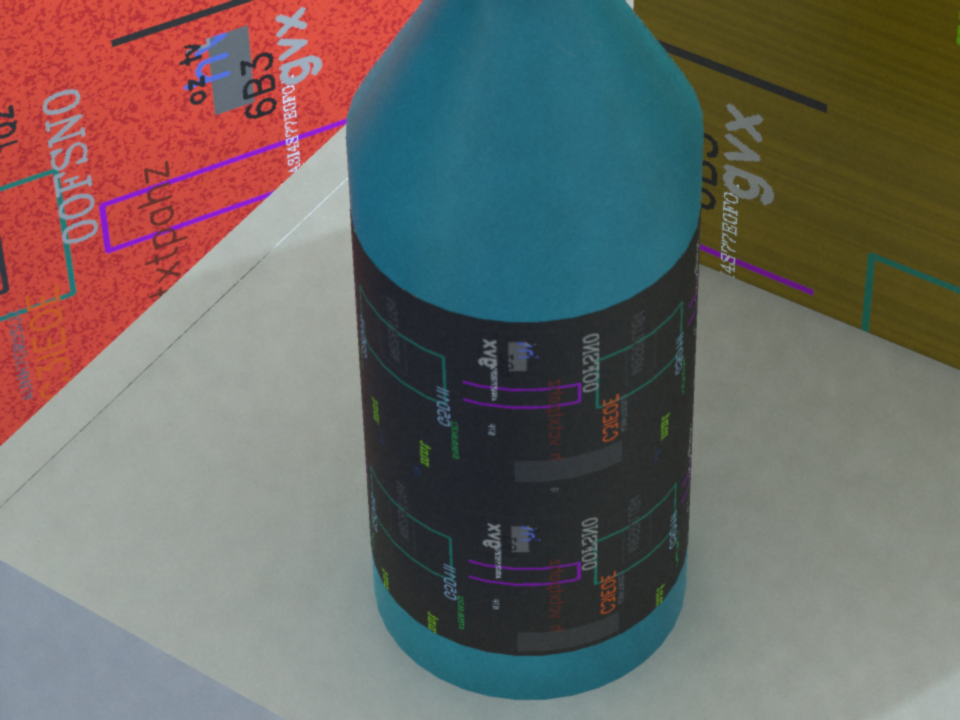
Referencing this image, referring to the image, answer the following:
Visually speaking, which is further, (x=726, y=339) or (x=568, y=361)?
(x=726, y=339)

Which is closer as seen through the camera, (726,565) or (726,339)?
(726,565)

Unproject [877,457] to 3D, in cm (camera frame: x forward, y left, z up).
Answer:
(77.1, -9.0, -2.2)

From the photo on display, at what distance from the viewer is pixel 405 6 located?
1.399m

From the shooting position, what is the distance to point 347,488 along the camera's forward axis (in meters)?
0.767

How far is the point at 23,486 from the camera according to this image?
0.770m

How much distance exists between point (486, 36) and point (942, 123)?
0.521 feet

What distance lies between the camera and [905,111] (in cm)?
74.5

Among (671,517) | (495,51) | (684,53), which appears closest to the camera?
(495,51)

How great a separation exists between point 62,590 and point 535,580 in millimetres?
116

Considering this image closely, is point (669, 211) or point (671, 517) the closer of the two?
point (669, 211)

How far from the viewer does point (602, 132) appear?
62.5 cm

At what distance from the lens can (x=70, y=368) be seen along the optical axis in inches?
56.96

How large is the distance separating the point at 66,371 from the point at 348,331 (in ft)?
2.168

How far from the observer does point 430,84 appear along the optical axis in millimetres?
627

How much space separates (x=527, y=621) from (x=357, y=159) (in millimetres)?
116

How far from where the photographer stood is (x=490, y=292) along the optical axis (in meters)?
0.637

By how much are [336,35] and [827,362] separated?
630 mm

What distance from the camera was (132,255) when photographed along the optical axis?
1.420 metres

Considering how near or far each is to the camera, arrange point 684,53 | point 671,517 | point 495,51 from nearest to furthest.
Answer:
point 495,51, point 671,517, point 684,53

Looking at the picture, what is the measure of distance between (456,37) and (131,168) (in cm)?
77.8

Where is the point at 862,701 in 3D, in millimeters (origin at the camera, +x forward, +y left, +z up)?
(722, -82, -73)

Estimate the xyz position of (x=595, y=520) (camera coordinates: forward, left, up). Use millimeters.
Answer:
(686, -23, -33)
